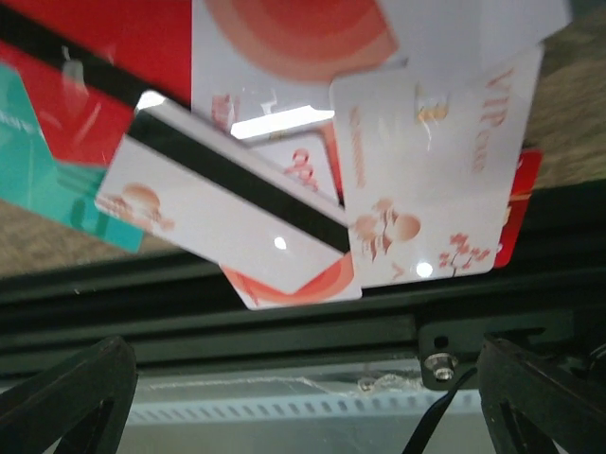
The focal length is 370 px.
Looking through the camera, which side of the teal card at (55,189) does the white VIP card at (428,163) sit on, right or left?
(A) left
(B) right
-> B
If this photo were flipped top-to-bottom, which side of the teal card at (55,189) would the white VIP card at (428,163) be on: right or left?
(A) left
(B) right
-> B
